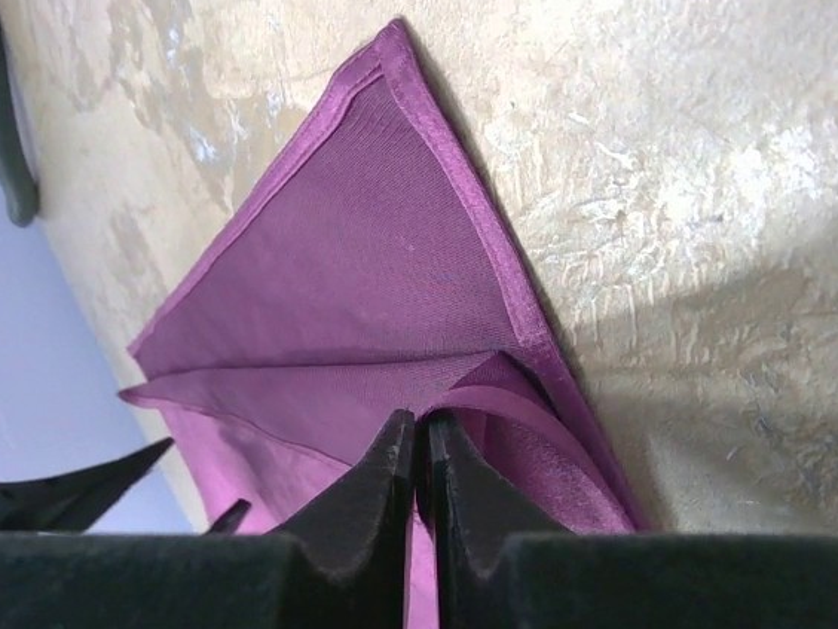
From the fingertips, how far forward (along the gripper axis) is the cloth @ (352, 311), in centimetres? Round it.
5 cm from the fingertips.
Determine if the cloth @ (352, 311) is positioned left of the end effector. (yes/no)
Yes
